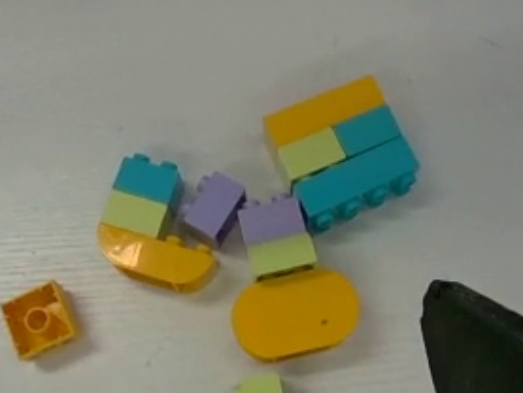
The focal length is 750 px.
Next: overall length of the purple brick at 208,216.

0.035 metres

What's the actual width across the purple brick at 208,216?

0.023 metres

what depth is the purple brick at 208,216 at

0.383 metres

